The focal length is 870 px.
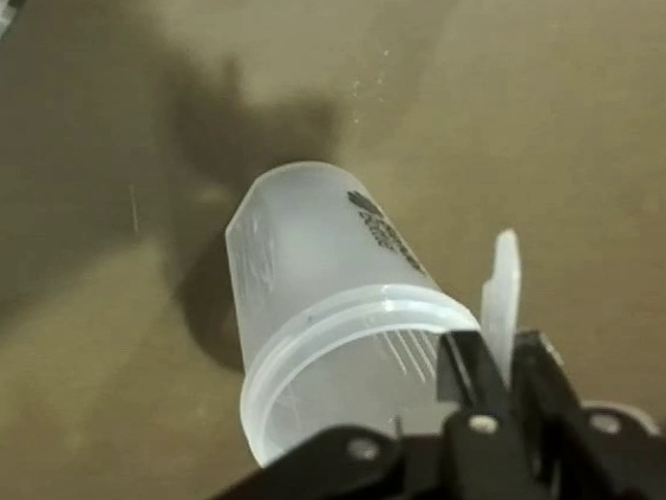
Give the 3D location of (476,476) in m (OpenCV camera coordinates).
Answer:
(0.018, 0.029, 0.108)

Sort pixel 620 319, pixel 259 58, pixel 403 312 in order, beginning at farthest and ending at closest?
pixel 620 319, pixel 259 58, pixel 403 312

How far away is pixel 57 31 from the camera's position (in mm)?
336

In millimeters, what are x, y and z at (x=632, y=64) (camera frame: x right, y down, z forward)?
(135, -83, 397)

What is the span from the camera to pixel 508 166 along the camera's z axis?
41.2 cm

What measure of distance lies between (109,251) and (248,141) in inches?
3.17

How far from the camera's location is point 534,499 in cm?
10.0

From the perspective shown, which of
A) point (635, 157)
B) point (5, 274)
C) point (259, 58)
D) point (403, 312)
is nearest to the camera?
point (403, 312)

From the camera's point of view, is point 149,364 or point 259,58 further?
point 149,364

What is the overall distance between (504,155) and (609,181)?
0.061m

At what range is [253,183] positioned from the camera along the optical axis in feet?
1.270

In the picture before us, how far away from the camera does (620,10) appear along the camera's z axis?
0.381 metres

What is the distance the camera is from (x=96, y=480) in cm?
46.2

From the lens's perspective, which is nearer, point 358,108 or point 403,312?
point 403,312

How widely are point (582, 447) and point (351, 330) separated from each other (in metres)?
0.161

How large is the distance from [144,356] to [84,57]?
0.151 m

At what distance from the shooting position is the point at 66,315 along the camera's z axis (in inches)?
15.85

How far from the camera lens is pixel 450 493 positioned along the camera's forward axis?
108 mm

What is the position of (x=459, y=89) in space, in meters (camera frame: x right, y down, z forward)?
(0.056, -0.070, 0.385)

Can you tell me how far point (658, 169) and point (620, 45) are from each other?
74 millimetres

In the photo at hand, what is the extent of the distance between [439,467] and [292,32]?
0.264 m

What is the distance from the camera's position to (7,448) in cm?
43.6

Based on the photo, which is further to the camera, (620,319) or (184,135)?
(620,319)
